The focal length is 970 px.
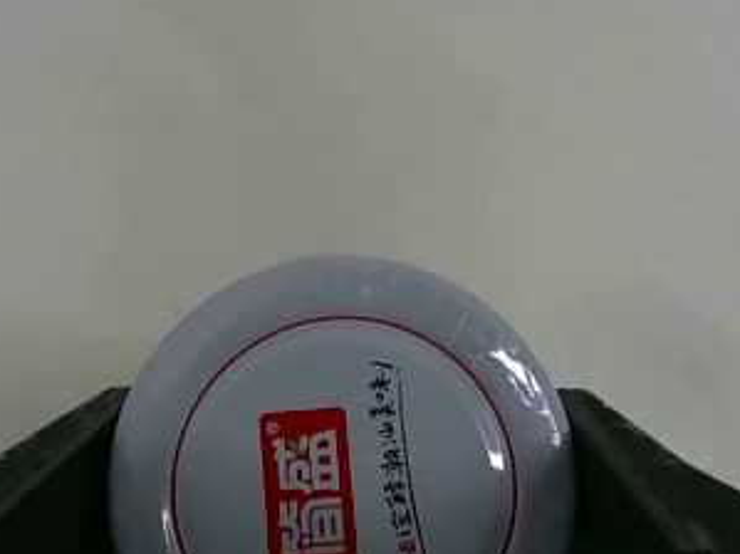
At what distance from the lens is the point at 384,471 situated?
0.117m

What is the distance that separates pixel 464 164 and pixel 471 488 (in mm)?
202

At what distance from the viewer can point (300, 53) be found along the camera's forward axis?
0.316 m

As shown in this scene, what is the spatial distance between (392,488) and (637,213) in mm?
214

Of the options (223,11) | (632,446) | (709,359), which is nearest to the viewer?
(632,446)

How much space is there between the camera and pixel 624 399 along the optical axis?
29.2cm

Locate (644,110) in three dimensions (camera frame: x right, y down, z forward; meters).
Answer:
(0.091, -0.055, 0.320)

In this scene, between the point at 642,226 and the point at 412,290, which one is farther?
the point at 642,226

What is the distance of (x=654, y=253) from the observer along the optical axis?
306mm

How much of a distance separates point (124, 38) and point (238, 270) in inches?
3.40

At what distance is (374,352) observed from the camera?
122mm

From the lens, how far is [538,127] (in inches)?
12.41

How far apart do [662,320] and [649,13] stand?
0.108 m

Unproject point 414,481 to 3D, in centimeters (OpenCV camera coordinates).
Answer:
(0.5, 2.5, 11.7)

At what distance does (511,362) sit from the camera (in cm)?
12.4

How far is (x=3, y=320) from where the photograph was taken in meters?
0.283

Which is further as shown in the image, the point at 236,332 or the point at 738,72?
the point at 738,72

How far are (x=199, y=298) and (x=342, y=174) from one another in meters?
0.059

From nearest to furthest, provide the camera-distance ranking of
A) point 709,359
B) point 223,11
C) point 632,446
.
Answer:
point 632,446 < point 709,359 < point 223,11

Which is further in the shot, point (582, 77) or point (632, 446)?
point (582, 77)

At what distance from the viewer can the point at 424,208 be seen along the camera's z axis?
0.304 meters

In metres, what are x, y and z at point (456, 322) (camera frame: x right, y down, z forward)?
(0.011, 0.006, 0.125)

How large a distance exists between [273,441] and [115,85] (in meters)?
0.216
